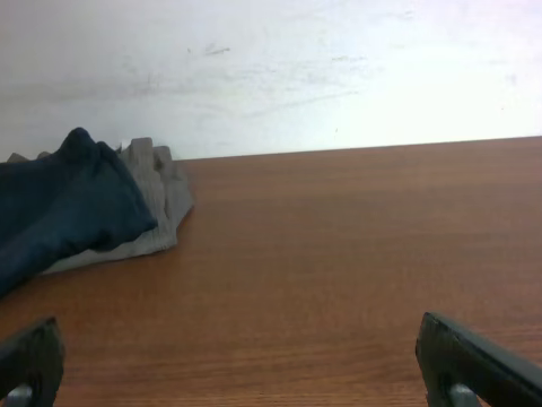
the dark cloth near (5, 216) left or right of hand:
left
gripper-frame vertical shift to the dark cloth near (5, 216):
down: 11.6 centimeters
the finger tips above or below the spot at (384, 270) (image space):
below
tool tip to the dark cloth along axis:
28.2 centimeters
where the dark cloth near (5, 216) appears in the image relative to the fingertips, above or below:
above
